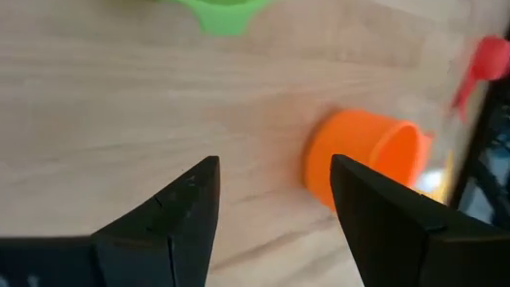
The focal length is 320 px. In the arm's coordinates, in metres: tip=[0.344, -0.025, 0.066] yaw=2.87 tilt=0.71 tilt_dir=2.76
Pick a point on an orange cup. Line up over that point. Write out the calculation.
Orange cup: at (384, 142)
Going straight down, the gripper lands at: (176, 108)
Offset right in the image ≈ 0.111 m
Offset up in the image ≈ -0.034 m
Image right, in the arm's axes = (cos(yaw), sin(yaw)) = (cos(2.87), sin(2.87)) = (-0.963, 0.268)
Image up, in the arm's axes = (-sin(yaw), cos(yaw)) = (-0.268, -0.963)
Move = offset right × image right + offset up × image up = 0.111 × (-0.963, 0.268) + (-0.034) × (-0.268, -0.963) = (-0.098, 0.062) m
Goal = tip + move = (0.344, -0.025) + (-0.098, 0.062) = (0.246, 0.037) m
Distance to move = √((-0.098)² + 0.062²) = 0.116 m
Lined up to begin with (within 0.02 m)? 0.116 ≥ 0.02, so no
